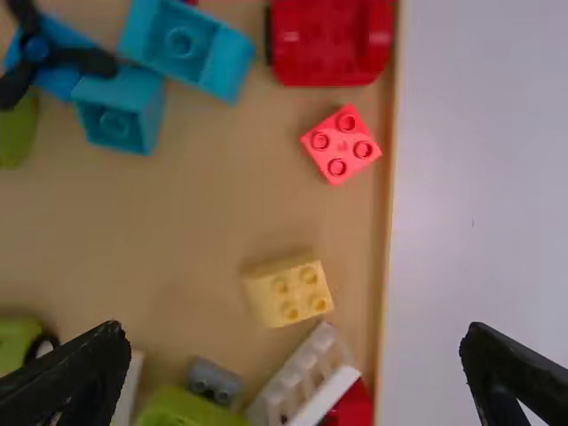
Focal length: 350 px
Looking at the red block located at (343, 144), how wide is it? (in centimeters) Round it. Something like 3 cm.
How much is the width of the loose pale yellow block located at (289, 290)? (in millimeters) 46 mm
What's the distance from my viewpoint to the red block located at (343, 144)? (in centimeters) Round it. Close to 18 cm.
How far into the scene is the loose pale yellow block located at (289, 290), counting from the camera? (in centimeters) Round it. Approximately 20 cm.
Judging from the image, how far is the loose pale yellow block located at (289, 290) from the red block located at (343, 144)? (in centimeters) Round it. I get 9 cm.
